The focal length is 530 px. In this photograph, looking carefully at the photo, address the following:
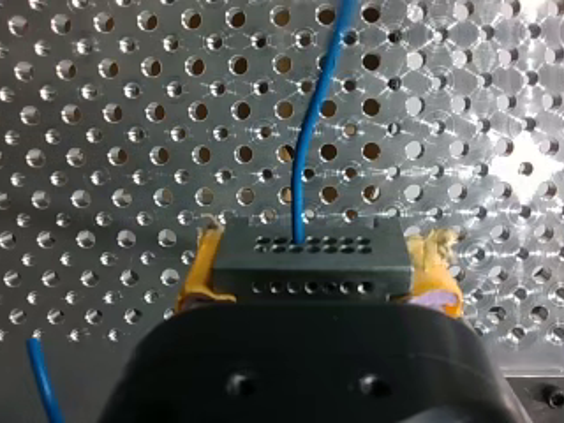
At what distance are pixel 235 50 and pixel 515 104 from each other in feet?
0.444

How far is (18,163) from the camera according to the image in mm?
267

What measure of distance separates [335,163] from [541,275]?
11.9cm

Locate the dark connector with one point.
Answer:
(312, 252)

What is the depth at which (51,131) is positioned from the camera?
0.266 meters

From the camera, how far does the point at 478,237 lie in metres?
0.260

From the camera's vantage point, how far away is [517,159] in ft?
0.831

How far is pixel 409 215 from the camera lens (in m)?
0.261

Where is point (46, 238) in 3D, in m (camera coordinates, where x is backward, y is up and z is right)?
(-0.275, -0.014, -0.118)

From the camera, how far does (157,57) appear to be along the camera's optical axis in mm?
255

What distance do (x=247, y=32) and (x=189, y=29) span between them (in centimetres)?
2.8

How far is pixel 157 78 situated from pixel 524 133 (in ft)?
0.579

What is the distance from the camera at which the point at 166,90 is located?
0.256m

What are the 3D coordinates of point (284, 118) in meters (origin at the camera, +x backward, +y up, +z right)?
(-0.252, 0.044, 0.001)

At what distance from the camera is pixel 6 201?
0.273 m
